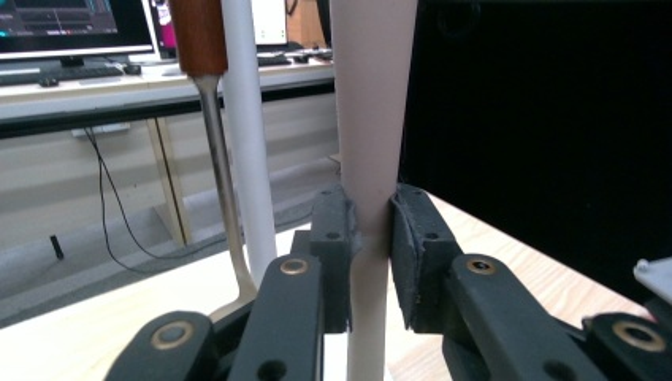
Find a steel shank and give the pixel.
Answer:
(214,126)

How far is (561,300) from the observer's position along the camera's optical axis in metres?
0.436

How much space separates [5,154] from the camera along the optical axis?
3.500 feet

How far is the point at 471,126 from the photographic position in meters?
1.327

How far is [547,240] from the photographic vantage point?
1195 mm

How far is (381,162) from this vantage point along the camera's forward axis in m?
0.087

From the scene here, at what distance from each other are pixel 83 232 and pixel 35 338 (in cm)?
159.6

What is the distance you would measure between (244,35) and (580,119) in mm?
1155

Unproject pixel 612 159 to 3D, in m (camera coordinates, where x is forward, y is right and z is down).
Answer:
(0.974, 0.788, -0.089)

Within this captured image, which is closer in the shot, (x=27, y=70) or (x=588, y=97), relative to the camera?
(x=588, y=97)

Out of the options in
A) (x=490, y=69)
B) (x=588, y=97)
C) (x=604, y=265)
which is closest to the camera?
(x=588, y=97)

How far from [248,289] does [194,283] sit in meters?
0.324

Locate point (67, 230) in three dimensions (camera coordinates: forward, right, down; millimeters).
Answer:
(1246, -984, 147)

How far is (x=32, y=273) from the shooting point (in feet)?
4.704

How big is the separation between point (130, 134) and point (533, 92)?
4.629ft

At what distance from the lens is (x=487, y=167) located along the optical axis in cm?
131.3

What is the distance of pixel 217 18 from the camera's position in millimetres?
120

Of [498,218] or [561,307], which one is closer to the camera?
[561,307]
